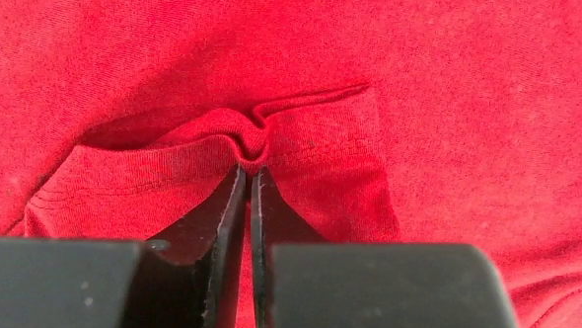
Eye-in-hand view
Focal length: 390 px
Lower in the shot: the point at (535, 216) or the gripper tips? the point at (535, 216)
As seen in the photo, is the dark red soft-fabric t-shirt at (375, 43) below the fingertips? no
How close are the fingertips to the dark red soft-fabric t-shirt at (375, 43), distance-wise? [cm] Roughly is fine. 7 centimetres
